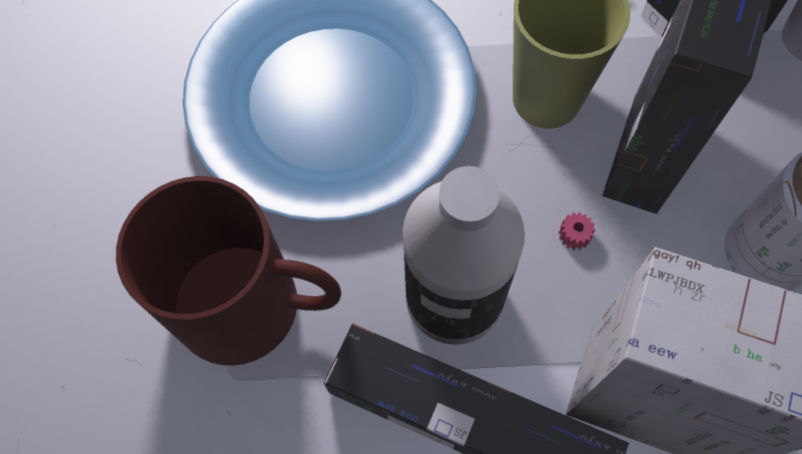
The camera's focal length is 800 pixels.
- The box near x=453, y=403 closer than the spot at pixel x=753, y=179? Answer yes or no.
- Yes.
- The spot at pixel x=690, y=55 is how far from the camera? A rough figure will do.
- 41 centimetres.
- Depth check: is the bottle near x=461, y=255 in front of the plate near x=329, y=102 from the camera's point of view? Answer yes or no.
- Yes.
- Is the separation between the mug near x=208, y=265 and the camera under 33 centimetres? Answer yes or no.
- No.
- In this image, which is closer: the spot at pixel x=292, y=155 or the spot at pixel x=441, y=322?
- The spot at pixel x=441, y=322.
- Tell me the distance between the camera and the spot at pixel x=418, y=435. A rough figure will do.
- 52 centimetres.
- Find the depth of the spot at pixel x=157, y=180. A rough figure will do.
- 59 centimetres.
